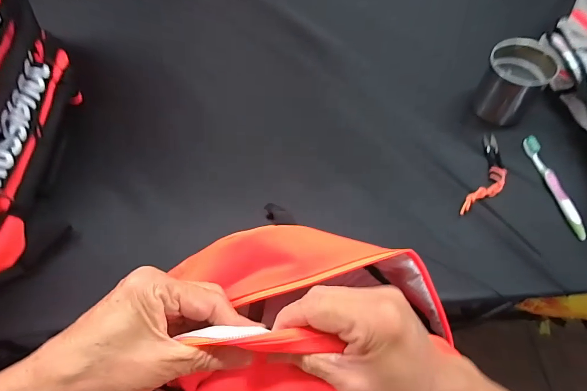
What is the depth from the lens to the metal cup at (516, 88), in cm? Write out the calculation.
Opposite edges: (541, 41), (476, 117)
Actual size across the line of sight ≈ 17.3 cm
Size in pixels = √((541 - 476)² + (117 - 41)²) = 100 px
Focal length ≈ 340 px
Depth = focal length · actual size / size in pixels = 340 · 17.3 / 100 = 58.8 cm
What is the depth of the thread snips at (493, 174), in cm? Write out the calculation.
Opposite edges: (490, 133), (463, 216)
Actual size across the line of sight ≈ 14.0 cm
Size in pixels = √((490 - 463)² + (216 - 133)²) = 87 px
Depth = focal length · actual size / size in pixels = 340 · 14.0 / 87 = 54.7 cm
